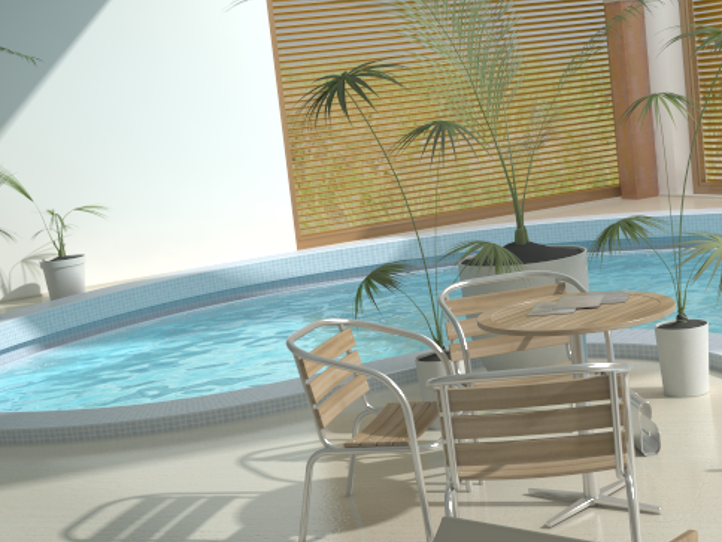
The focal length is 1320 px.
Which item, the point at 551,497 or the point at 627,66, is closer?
the point at 551,497

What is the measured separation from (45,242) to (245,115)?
7.62ft

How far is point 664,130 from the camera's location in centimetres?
1463

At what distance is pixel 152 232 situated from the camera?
12.8 metres

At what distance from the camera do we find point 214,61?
13.0 m

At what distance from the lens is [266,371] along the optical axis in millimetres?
9099

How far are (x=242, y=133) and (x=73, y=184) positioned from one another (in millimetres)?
1747

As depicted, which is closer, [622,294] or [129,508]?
[622,294]

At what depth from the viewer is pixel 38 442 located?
6.70 meters

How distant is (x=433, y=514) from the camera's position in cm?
488

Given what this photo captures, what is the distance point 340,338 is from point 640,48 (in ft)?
34.4

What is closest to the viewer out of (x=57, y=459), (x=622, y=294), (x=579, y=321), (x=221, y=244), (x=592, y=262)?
(x=579, y=321)

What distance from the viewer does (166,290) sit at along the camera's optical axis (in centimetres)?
1196

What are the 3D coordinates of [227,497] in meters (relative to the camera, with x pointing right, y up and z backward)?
(-0.54, -0.93, -5.39)

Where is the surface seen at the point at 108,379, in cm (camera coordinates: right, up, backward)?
(-180, -78, -943)

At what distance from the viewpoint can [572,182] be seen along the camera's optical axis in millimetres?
20184

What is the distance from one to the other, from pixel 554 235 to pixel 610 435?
9.11 metres

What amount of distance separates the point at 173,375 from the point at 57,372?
1.14m

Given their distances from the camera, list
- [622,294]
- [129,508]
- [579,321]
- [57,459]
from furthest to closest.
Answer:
[57,459]
[129,508]
[622,294]
[579,321]

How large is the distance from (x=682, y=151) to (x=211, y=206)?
5.30 meters

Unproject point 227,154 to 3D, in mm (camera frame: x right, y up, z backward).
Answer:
(-1317, 1147, -13095)

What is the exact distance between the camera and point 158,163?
12811mm

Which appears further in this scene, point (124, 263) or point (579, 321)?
point (124, 263)
